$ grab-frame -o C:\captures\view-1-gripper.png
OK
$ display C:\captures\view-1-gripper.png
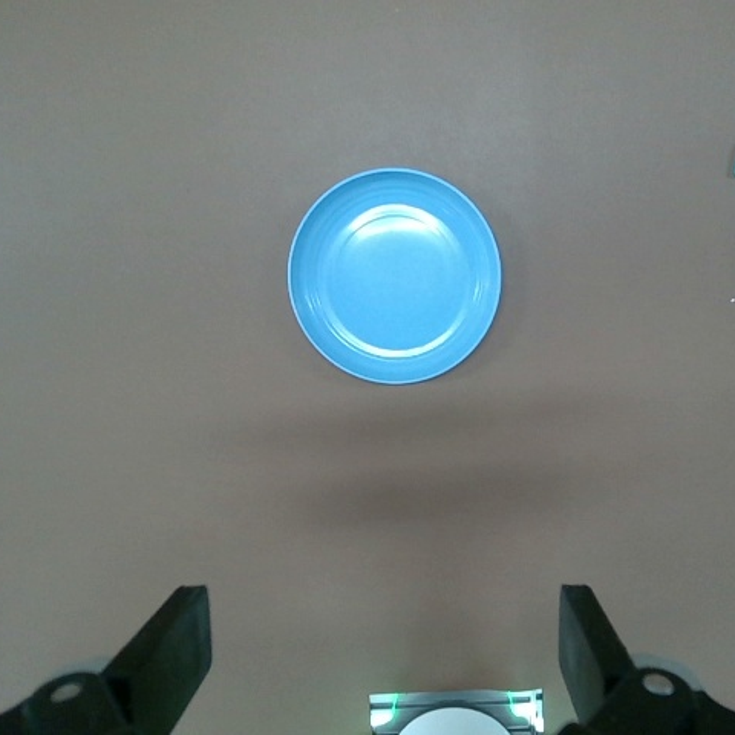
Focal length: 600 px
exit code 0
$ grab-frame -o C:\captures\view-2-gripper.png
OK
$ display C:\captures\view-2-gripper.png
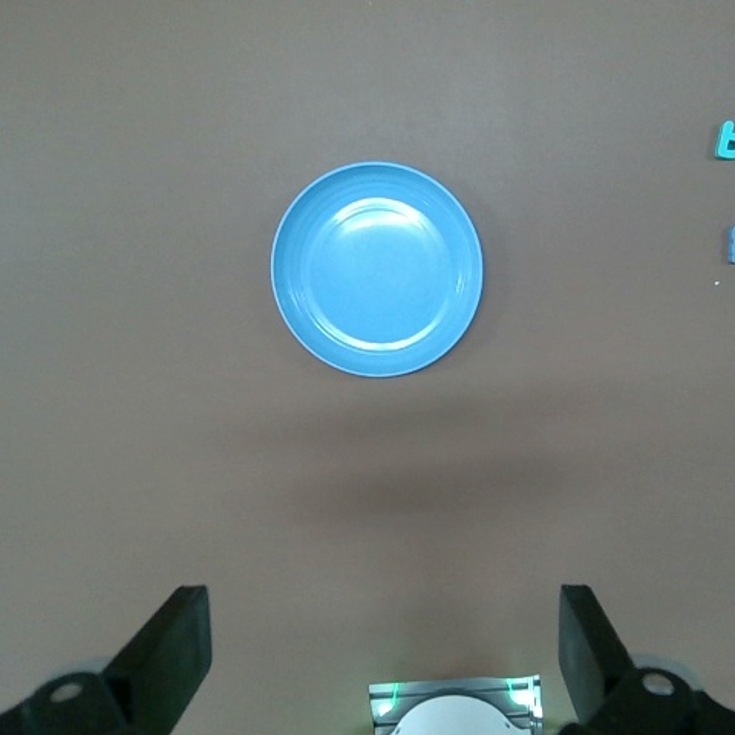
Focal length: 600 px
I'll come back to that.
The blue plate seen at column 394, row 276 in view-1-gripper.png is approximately 198 millimetres in width.
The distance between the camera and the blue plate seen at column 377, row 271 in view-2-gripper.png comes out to 569 millimetres.
